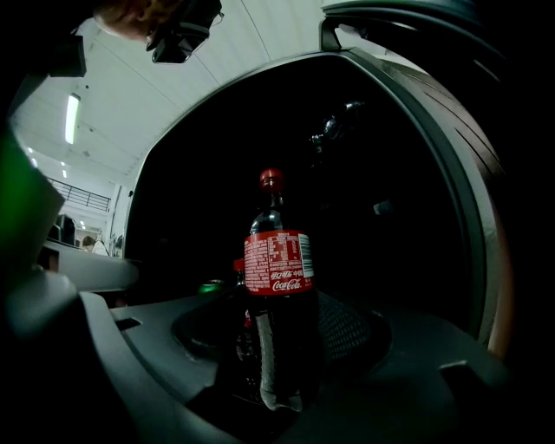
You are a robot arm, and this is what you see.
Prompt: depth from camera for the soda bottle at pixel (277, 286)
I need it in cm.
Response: Roughly 8.3 centimeters from the viewpoint.

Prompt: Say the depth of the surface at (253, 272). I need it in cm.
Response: 9.2 centimeters from the camera.

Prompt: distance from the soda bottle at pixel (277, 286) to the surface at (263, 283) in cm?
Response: Straight line: 1.1 centimeters.

